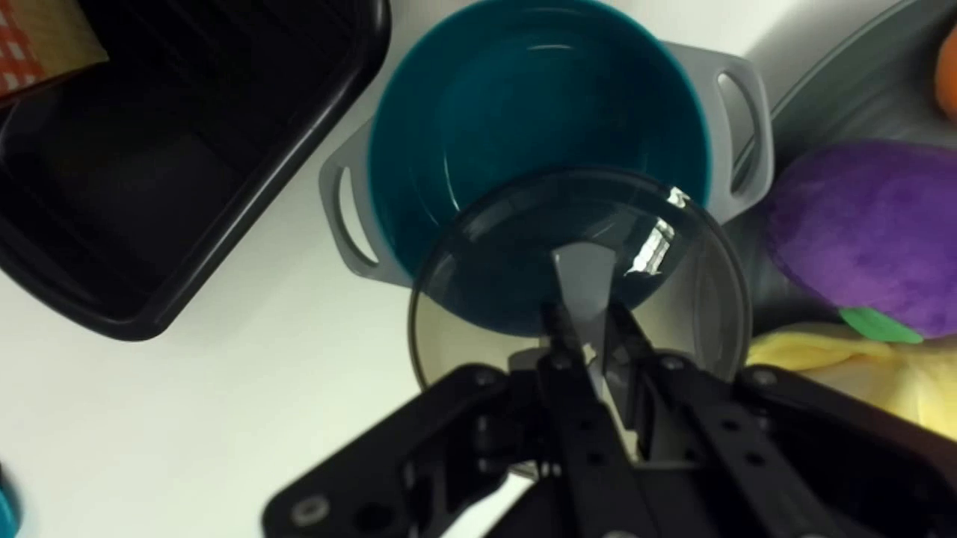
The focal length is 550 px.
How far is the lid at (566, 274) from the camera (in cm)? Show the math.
True span ≈ 10.2 cm
Opposite edges: (417, 278), (739, 271)
Span in the image = sqrt((739 - 417)^2 + (278 - 271)^2) = 322 px
Depth = focal length * true span / span in the image = 550 * 10.2 / 322 = 17.4 cm
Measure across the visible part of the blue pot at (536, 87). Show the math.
True span ≈ 13.9 cm
Opposite edges: (323, 167), (759, 79)
Span in the image = sqrt((759 - 323)^2 + (167 - 79)^2) = 445 px
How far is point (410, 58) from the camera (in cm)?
17.1
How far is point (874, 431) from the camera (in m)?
0.101
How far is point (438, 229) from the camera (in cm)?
22.7
